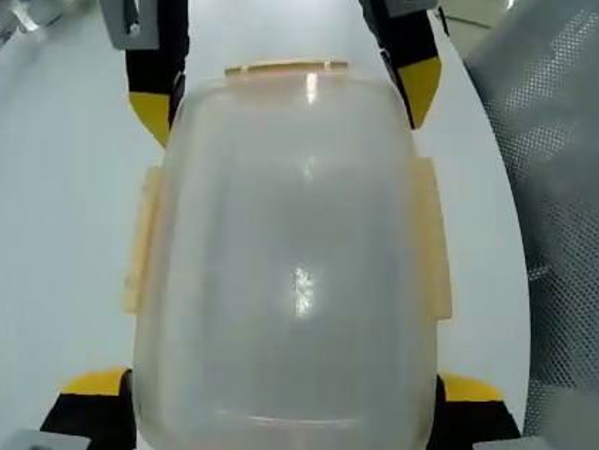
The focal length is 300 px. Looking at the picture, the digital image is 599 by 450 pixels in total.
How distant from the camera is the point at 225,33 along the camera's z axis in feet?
0.89

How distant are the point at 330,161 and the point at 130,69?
0.10 metres

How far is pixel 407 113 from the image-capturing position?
0.13 metres

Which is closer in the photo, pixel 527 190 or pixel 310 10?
pixel 527 190

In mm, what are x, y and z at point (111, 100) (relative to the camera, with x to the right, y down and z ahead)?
(-194, -132, 250)

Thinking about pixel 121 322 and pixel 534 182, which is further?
pixel 534 182

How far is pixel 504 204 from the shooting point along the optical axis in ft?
0.60

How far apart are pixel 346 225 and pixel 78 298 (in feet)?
0.66

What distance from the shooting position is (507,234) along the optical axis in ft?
0.58

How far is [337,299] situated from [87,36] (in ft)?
1.81

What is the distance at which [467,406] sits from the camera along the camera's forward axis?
70mm

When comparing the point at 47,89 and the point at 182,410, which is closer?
the point at 182,410

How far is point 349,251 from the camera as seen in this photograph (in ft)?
0.38

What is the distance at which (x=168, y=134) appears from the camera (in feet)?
0.43

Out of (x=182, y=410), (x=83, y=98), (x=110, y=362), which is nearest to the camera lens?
(x=182, y=410)

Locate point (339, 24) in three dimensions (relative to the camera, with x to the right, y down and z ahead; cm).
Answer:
(4.4, -21.0, 26.4)

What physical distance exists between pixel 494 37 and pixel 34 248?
0.47 meters

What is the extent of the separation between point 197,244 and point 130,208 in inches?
4.71

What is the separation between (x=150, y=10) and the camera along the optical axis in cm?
8.1

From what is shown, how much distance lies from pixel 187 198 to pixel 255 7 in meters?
0.30

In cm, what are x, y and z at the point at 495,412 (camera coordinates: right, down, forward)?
(6.0, 5.5, 6.3)

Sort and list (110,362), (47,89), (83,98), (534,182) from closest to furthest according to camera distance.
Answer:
(110,362)
(534,182)
(83,98)
(47,89)

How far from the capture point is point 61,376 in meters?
0.15
